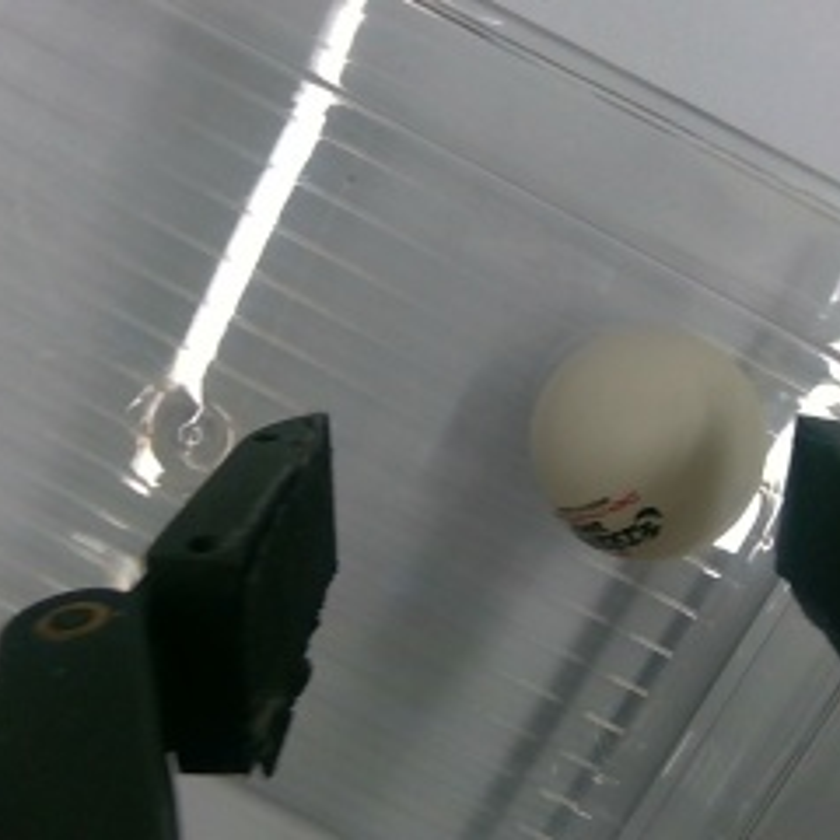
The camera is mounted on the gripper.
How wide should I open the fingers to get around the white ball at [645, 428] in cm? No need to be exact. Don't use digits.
Three centimetres.
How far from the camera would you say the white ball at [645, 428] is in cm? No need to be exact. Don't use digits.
Ten centimetres.
